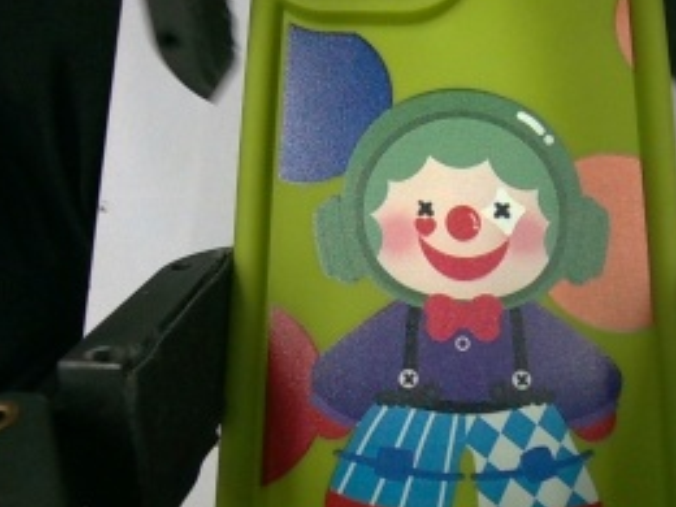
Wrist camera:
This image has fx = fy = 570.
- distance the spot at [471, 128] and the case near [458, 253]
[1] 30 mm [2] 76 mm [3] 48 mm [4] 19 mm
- 4
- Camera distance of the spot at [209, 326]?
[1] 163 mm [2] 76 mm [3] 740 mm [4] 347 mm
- 2
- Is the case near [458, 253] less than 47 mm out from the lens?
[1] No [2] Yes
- 1
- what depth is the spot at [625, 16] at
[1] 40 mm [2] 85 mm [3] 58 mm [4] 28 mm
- 2
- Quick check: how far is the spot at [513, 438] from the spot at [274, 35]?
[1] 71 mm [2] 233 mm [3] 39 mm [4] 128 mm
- 1
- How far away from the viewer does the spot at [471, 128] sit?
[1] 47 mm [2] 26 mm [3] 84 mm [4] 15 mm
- 3
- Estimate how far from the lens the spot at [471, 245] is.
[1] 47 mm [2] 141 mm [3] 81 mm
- 3
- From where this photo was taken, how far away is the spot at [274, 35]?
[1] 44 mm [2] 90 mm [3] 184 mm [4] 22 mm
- 2
